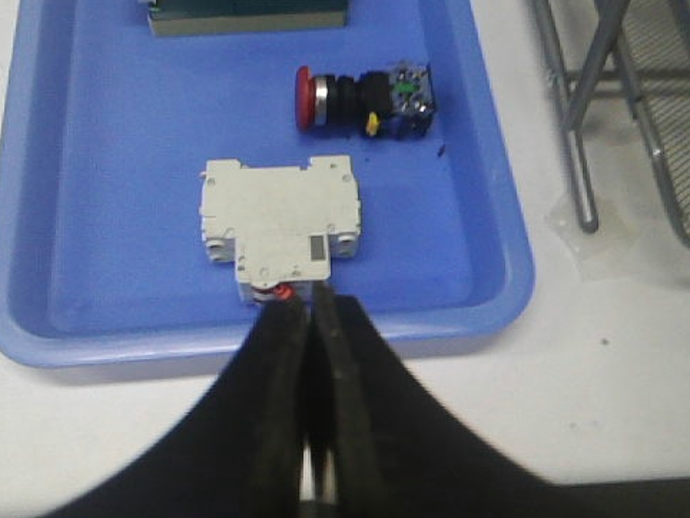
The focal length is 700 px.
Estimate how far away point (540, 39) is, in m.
0.444
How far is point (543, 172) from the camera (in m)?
0.400
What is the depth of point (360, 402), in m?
0.080
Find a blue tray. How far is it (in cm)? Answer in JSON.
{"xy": [99, 275], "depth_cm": 36.3}
